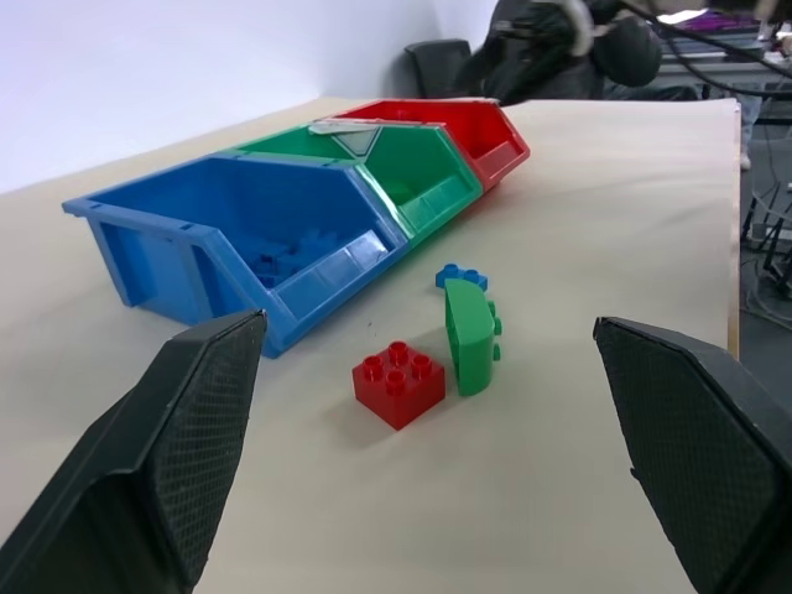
What gripper opening do I need for the red block at (397, 383) (cm)?
~3.8 centimeters
how far apart the blue block at (196, 238) and the red block at (397, 383)
I need it in cm.
~12.3 centimeters
Find the depth of the green block at (474, 327). I need it in cm.
~22.9 centimeters
